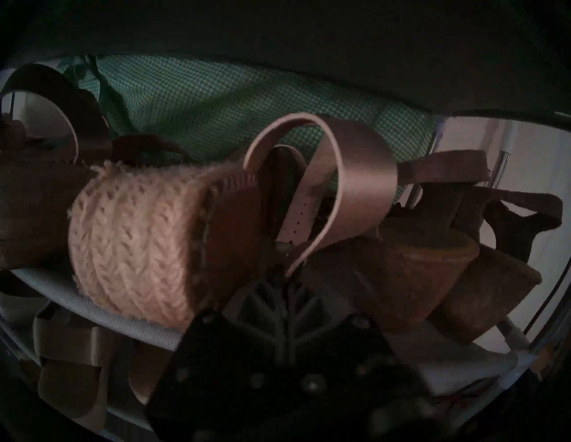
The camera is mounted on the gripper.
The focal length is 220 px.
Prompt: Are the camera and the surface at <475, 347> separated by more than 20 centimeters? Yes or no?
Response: no

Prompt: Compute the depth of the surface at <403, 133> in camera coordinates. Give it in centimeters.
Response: 27.7 centimeters

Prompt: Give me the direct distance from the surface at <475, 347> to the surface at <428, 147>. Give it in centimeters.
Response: 27.1 centimeters

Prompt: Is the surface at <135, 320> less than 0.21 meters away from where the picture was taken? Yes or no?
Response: yes

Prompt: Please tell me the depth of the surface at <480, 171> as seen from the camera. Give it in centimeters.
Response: 9.4 centimeters

